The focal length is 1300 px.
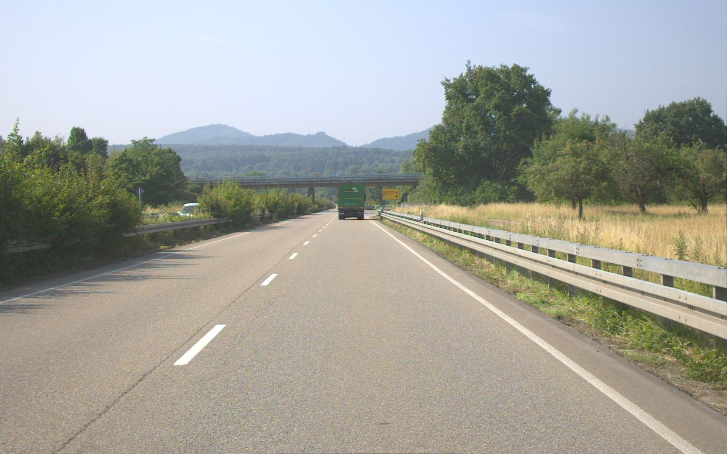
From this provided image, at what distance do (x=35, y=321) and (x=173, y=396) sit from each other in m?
6.59

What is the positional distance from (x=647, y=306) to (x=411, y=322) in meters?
3.62

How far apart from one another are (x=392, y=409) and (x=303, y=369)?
2.35 metres

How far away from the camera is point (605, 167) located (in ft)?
253

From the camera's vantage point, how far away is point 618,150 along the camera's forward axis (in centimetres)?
7867

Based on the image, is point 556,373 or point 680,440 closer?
point 680,440

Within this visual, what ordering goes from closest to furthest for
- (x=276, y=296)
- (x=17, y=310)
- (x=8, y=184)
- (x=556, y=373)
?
(x=556, y=373) → (x=17, y=310) → (x=276, y=296) → (x=8, y=184)

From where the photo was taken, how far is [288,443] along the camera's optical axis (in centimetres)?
830

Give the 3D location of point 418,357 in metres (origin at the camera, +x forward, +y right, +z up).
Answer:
(12.87, 0.57, -1.33)

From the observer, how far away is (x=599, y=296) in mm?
17698

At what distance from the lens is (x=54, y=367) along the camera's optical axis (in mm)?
11825

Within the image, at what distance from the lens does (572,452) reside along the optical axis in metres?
8.02

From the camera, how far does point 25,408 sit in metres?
9.50

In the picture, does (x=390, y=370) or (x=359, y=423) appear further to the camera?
(x=390, y=370)

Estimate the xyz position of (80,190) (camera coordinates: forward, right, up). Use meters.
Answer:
(31.73, -6.85, 0.77)

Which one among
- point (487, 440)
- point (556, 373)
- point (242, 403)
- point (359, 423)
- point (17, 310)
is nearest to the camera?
point (487, 440)

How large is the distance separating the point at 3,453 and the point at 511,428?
134 inches

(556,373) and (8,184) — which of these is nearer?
(556,373)

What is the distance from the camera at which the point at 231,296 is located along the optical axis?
68.0ft

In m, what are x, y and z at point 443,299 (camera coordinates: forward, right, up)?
(20.42, 1.30, -1.21)

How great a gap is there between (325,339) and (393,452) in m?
6.52

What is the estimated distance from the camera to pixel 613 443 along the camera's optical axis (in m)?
8.30

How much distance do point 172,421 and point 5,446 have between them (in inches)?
50.8
